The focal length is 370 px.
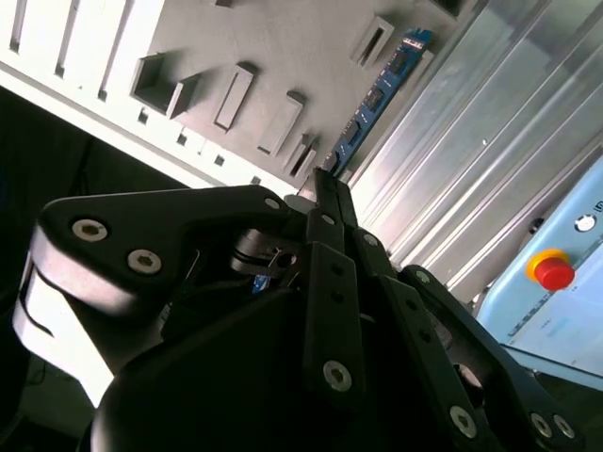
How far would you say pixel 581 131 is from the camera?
32.4cm

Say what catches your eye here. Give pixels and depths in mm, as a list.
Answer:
- red stop button (553, 273): 324 mm
- ram (377, 94): 162 mm
- plate (284, 48): 302 mm

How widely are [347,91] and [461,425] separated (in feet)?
0.95

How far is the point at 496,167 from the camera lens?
1.127 feet

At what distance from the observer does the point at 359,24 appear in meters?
0.29

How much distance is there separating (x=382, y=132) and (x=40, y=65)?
1.020 feet

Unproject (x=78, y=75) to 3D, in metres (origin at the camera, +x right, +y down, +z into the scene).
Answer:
(-0.199, -0.132, 0.331)

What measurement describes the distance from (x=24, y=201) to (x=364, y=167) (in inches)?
56.68

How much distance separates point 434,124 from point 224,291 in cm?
28.5

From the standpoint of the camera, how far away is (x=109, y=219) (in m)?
0.08

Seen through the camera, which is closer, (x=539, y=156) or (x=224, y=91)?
(x=224, y=91)

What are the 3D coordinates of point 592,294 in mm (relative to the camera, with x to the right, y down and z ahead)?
(289, 71, 365)

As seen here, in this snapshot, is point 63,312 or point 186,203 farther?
point 186,203

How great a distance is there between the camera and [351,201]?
154 mm

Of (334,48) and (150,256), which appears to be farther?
(334,48)

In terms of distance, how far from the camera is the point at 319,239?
11.2 centimetres

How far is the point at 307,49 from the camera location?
11.85 inches

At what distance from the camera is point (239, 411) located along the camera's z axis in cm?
6.0
